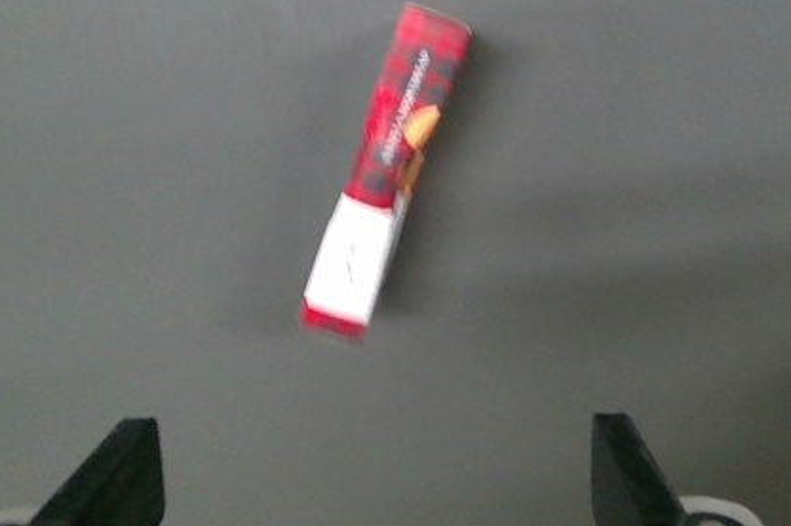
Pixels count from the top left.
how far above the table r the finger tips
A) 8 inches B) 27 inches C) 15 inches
C
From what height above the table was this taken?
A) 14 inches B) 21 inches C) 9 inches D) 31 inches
B
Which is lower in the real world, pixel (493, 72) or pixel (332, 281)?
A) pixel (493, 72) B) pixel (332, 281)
A
